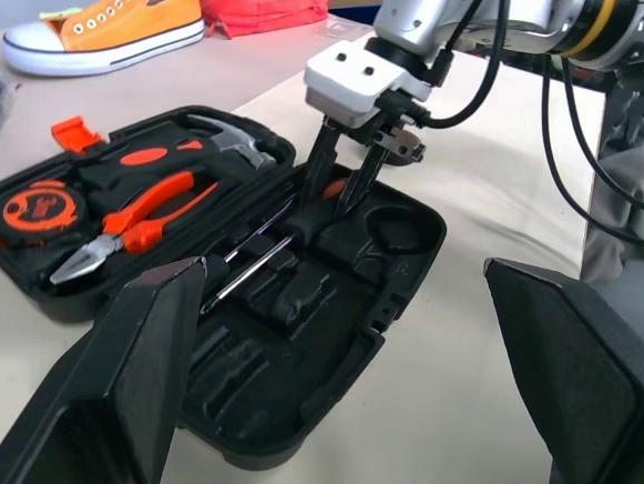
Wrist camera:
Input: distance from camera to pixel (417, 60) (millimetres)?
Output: 279 mm
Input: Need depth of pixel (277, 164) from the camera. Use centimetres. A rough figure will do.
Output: 39 cm
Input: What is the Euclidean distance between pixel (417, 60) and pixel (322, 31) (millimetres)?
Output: 522 mm
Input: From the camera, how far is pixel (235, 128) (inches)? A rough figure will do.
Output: 16 in
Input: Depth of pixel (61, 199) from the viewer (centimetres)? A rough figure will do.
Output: 31 cm
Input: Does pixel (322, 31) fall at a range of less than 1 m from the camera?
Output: yes
